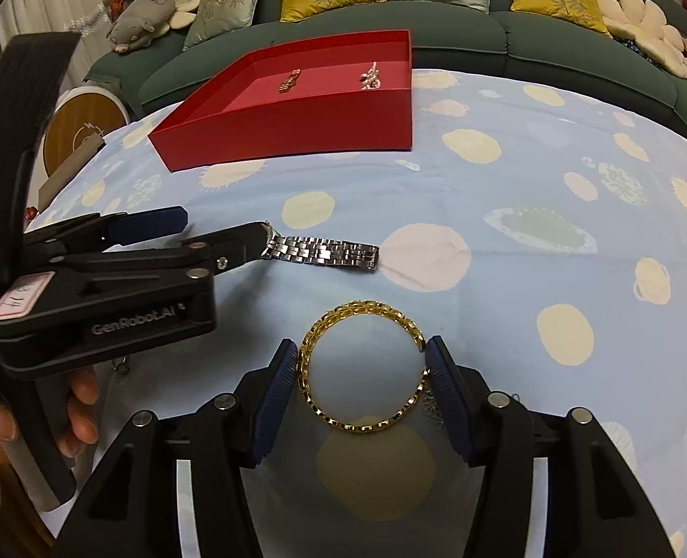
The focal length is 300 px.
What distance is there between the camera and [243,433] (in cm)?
6.7

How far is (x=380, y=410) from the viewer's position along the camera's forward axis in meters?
0.11

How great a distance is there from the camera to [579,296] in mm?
118

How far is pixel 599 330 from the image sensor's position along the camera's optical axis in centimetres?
10.6

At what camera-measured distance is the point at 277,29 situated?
2.470 ft

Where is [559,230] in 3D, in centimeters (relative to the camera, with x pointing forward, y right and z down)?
(14.1, 12.7, -2.8)

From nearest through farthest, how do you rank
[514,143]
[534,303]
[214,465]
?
[214,465] < [534,303] < [514,143]

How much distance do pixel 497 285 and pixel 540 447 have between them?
90 millimetres

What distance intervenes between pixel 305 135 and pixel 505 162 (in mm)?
149

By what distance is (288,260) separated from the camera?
0.16 meters

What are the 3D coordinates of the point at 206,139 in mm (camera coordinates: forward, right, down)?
(215, -119, -117)

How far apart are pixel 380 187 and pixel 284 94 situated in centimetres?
22.9

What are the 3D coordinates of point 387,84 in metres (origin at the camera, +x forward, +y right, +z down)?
(0.275, 0.046, -0.214)

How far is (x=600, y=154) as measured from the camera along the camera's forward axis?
170 mm

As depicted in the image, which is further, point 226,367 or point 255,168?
point 255,168

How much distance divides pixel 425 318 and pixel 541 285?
6.4cm

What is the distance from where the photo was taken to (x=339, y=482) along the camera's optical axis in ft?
0.33

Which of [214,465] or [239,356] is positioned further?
[239,356]

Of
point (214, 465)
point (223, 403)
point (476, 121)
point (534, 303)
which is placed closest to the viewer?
point (214, 465)

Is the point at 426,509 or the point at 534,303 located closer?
the point at 426,509

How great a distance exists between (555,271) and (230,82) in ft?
1.36

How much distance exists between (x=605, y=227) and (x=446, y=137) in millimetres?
137

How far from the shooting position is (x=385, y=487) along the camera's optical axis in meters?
0.10
